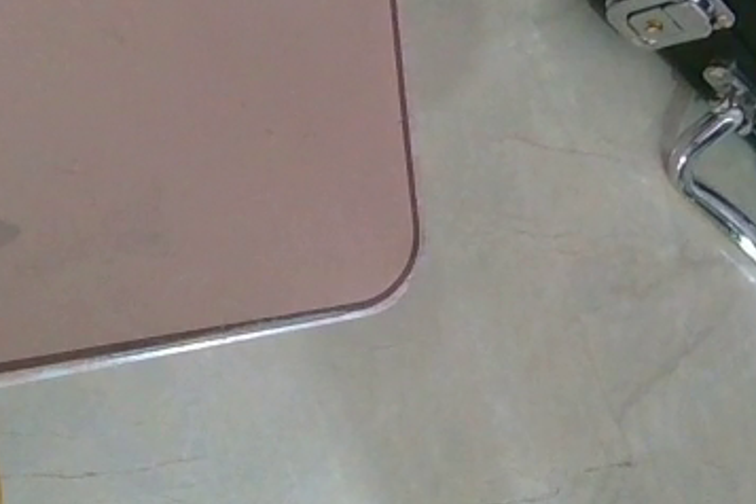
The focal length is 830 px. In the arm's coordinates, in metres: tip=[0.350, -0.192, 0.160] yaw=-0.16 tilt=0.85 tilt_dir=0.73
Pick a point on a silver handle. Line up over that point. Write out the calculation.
Silver handle: at (740, 227)
Where the gripper would land: (81, 372)
Error right in the picture ≈ 0.249 m
Error up in the picture ≈ 0.043 m
Picture right, in the arm's axes = (cos(yaw), sin(yaw)) = (cos(-0.16), sin(-0.16)) = (0.987, -0.159)
Picture up, in the arm's axes = (-sin(yaw), cos(yaw)) = (0.159, 0.987)
Move = error right × picture right + error up × picture up = 0.249 × (0.987, -0.159) + 0.043 × (0.159, 0.987) = (0.253, 0.003) m
Goal = tip + move = (0.350, -0.192) + (0.253, 0.003) = (0.603, -0.189) m
Length of the move = √(0.253² + 0.003²) = 0.253 m
Lined up before moving (within 0.02 m)? 0.253 ≥ 0.02, so no
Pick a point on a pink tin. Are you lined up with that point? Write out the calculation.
Pink tin: at (121, 22)
Where the gripper would land: (81, 372)
Error right in the picture ≈ -0.020 m, ignoring height (the point only appears right of the landing spot because of the viewpoint)
Error up in the picture ≈ 0.063 m
Picture right, in the arm's axes = (cos(yaw), sin(yaw)) = (cos(-0.16), sin(-0.16)) = (0.987, -0.159)
Picture up, in the arm's axes = (-sin(yaw), cos(yaw)) = (0.159, 0.987)
Move = error right × picture right + error up × picture up = -0.020 × (0.987, -0.159) + 0.063 × (0.159, 0.987) = (-0.010, 0.065) m
Goal = tip + move = (0.350, -0.192) + (-0.010, 0.065) = (0.340, -0.127) m
Length of the move = √((-0.010)² + 0.065²) = 0.066 m
Lined up (within 0.02 m)? 0.066 ≥ 0.02, so no
